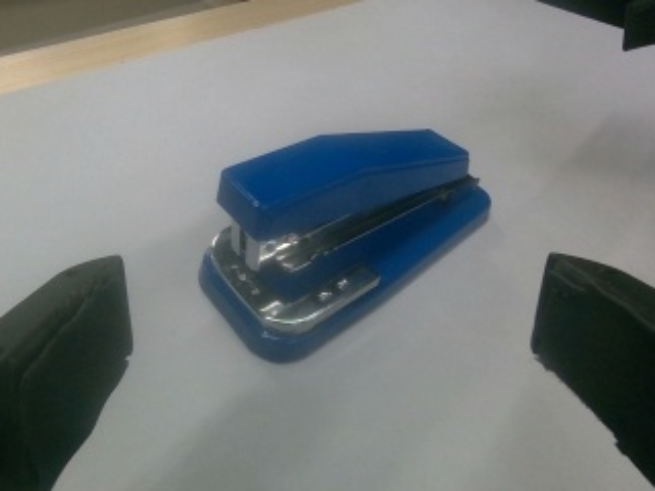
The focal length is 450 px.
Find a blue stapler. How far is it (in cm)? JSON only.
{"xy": [348, 205], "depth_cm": 14.7}
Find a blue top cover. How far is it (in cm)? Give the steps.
Pixel: (336, 174)
Edges: (328, 135), (354, 211)
Apparent size = sqrt((354 - 328)^2 + (211 - 135)^2) = 80 px
Actual size: about 2.7 cm
Depth = focal length * actual size / apparent size = 450 * 2.7 / 80 = 15.2 cm
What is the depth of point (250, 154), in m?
0.233
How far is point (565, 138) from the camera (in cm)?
26.6
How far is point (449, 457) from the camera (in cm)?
13.5
